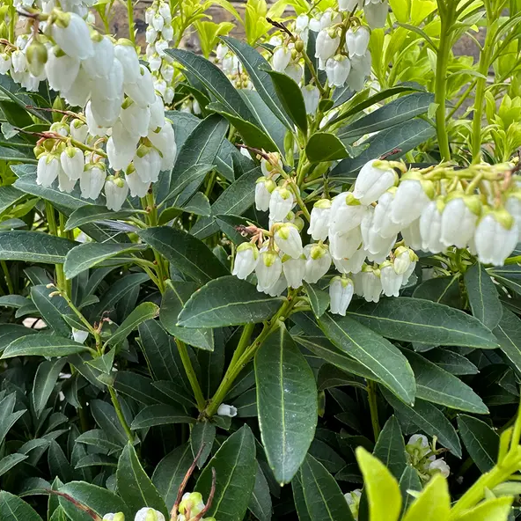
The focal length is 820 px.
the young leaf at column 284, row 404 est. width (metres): 0.031
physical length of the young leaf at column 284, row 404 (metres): 0.083
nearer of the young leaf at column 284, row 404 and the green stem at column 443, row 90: young leaf
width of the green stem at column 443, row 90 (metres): 0.006
